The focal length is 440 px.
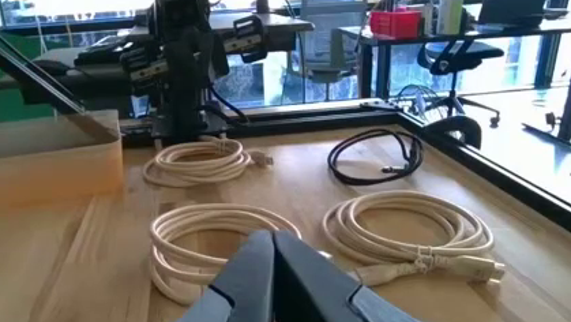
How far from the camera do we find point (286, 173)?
61.0cm

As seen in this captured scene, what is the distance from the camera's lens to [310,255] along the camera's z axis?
0.089m

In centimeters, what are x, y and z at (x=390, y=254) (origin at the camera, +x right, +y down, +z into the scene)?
(9.2, 8.3, 40.1)

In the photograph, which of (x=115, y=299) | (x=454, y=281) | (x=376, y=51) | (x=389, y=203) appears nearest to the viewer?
(x=115, y=299)

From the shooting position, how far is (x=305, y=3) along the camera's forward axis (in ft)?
10.598

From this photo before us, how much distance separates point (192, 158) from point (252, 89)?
8.451 ft

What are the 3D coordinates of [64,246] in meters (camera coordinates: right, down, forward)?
(-0.233, 0.090, 0.438)

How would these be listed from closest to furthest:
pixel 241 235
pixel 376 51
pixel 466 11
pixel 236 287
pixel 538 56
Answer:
pixel 236 287
pixel 241 235
pixel 466 11
pixel 376 51
pixel 538 56

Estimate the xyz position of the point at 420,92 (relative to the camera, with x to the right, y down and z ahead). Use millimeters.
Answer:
(1050, -541, 3627)

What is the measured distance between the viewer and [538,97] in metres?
3.978

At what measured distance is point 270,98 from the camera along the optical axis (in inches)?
127.69

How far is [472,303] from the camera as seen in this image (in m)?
0.364

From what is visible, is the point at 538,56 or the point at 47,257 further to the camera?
the point at 538,56

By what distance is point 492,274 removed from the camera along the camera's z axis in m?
0.384

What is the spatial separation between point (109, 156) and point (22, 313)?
0.241 meters

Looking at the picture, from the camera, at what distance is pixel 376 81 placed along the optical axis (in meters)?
3.372

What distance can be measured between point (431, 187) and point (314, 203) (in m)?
0.150

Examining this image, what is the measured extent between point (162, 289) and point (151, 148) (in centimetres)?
39.1

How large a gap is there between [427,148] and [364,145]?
0.092m

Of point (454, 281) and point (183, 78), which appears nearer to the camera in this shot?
point (454, 281)

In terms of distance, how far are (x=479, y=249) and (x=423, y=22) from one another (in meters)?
2.258

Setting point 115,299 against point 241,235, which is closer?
point 115,299

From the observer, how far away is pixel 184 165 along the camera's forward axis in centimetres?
58.2
